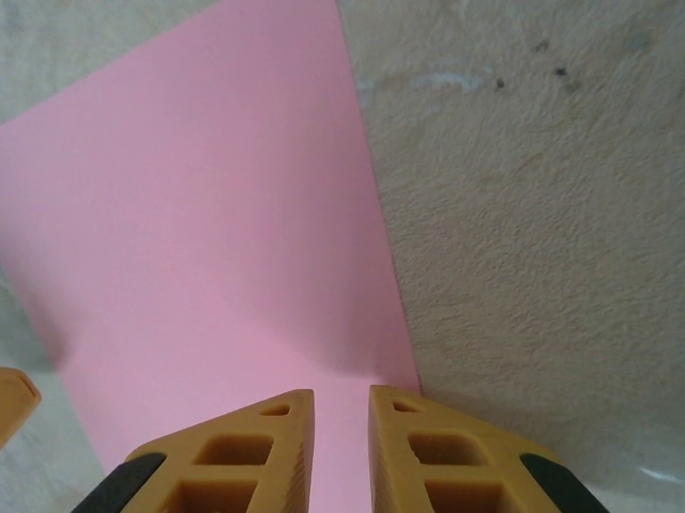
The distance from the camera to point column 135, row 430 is 18.4 centimeters.
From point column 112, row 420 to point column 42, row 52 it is 15.5 centimeters.
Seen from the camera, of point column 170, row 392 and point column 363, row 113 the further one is point column 170, row 392.
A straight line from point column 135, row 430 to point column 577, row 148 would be 19.8 centimeters long.
